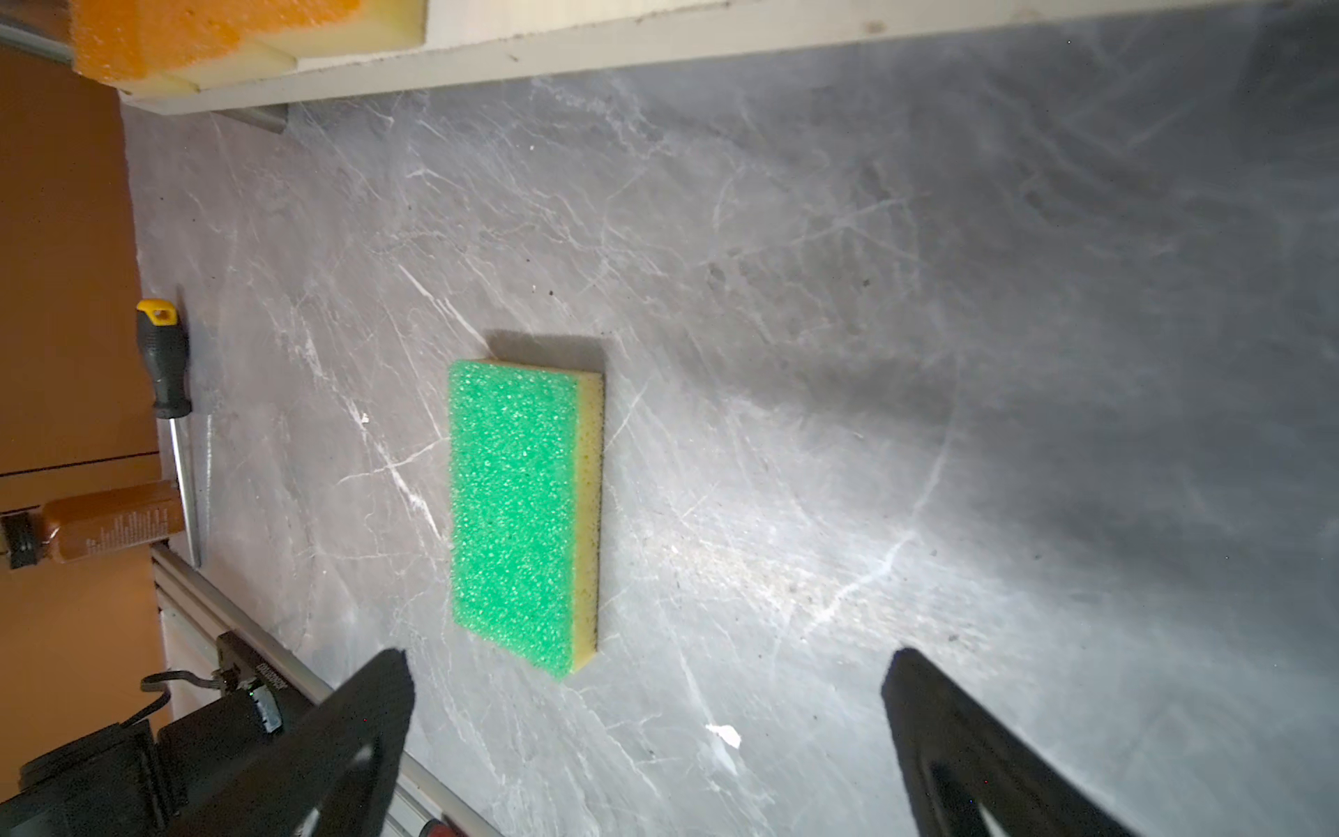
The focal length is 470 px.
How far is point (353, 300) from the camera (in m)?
0.27
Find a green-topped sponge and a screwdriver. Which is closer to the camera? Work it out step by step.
Green-topped sponge: pixel (527, 413), depth ≈ 18.2 cm
Screwdriver: pixel (164, 350), depth ≈ 40.4 cm
Depths: 18.2 < 40.4
Closer: green-topped sponge
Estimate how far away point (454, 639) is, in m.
0.26
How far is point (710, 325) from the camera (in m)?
0.16
